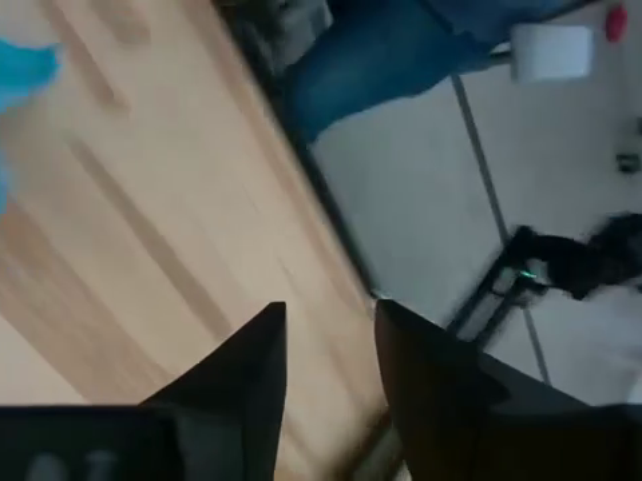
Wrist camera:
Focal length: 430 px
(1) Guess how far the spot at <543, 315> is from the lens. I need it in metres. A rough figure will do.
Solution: Roughly 2.03 metres.
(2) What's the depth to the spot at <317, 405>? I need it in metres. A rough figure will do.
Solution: Around 0.40 metres.
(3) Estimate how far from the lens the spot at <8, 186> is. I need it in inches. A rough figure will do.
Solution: Its depth is about 9 inches.
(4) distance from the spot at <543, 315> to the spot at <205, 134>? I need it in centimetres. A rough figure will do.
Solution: Just about 209 centimetres.
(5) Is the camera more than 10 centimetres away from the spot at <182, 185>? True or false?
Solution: true
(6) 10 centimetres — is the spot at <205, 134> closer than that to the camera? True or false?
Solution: false
